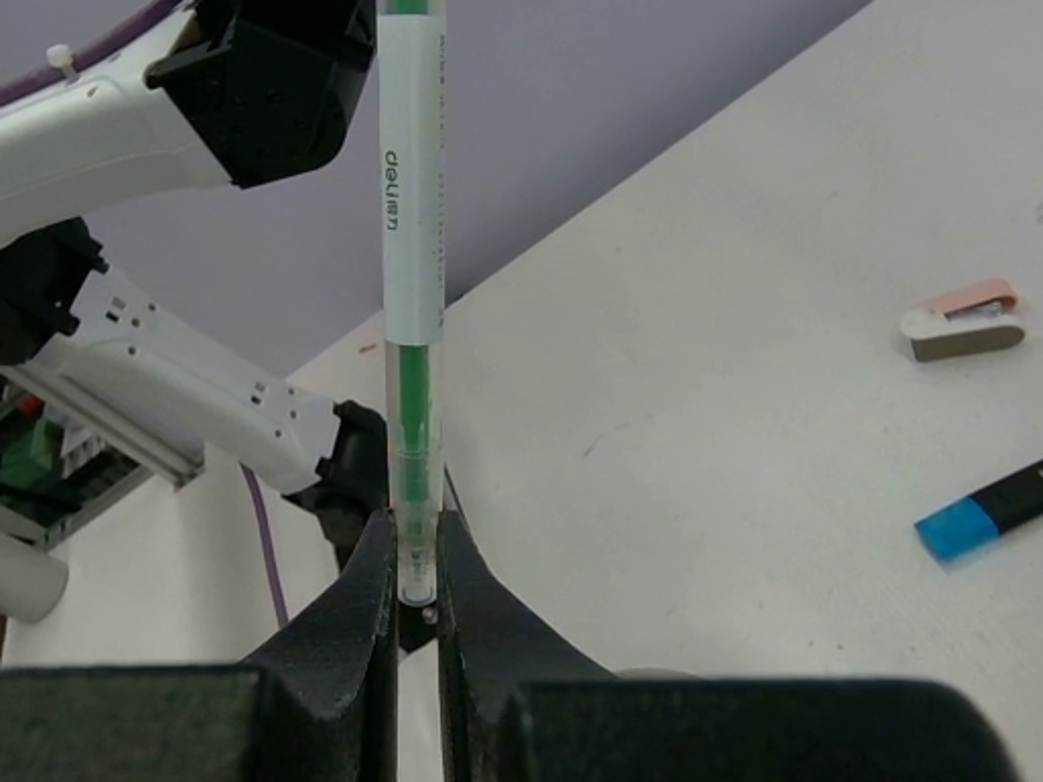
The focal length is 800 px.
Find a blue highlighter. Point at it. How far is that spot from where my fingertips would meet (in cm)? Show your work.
Where the fingertips would meet: at (422, 506), depth ~ 14.9 cm
Blue highlighter: at (993, 510), depth ~ 43.5 cm
Ahead = object depth - fingertip depth = 43.5 - 14.9 = 28.6 cm
Right of the fingertips ~ 31.2 cm
Down from the fingertips ~ 3.7 cm
Distance = sqrt(ahead**2 + right**2 + down**2) = sqrt(28.6**2 + 31.2**2 + 3.7**2) = 42.5 cm
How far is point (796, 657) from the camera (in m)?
0.47
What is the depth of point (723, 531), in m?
0.53
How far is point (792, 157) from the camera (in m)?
0.68
